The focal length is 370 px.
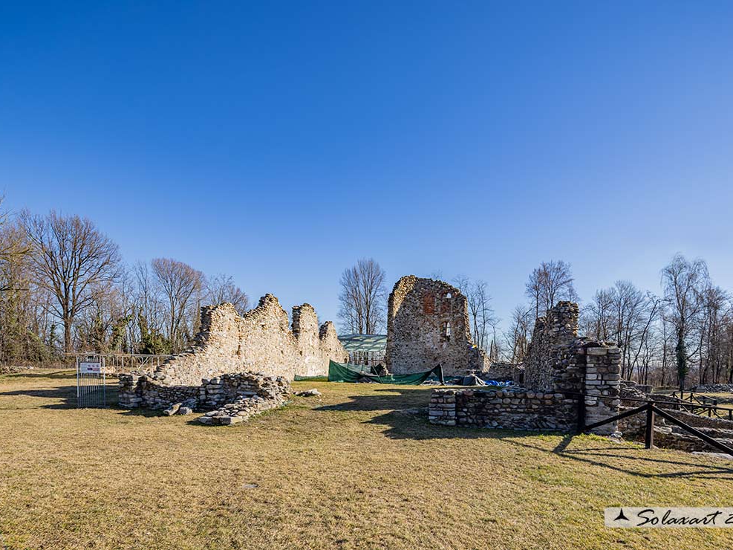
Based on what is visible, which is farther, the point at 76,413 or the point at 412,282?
the point at 412,282

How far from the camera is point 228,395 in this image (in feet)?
40.8

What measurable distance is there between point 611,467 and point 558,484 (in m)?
1.59

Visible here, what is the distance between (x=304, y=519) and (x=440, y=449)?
12.1 ft

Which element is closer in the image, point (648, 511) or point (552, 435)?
point (648, 511)

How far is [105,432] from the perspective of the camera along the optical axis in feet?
29.3

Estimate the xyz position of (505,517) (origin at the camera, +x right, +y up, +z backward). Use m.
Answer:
(1.60, -2.79, -4.20)

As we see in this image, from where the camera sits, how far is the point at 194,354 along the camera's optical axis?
53.5 ft

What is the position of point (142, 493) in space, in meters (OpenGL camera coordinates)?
(-2.92, -2.88, -4.98)

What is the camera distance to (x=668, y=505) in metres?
4.54

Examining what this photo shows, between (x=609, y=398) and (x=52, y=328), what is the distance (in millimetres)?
40158

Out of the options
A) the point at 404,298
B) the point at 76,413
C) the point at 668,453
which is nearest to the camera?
the point at 668,453

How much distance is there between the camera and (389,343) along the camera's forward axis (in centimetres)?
3028

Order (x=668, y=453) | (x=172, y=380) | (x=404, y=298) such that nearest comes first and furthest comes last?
(x=668, y=453), (x=172, y=380), (x=404, y=298)

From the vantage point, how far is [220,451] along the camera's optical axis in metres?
7.16

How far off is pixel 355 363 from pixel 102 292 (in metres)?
23.3

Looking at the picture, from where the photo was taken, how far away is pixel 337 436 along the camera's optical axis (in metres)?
8.30

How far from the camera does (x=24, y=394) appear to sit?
15597mm

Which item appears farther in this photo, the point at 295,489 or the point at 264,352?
the point at 264,352

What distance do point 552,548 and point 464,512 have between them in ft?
3.37

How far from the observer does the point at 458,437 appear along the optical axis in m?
8.13

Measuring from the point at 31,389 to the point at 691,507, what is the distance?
2325 cm

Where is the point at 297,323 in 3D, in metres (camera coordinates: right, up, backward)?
(-4.71, -3.40, -25.73)
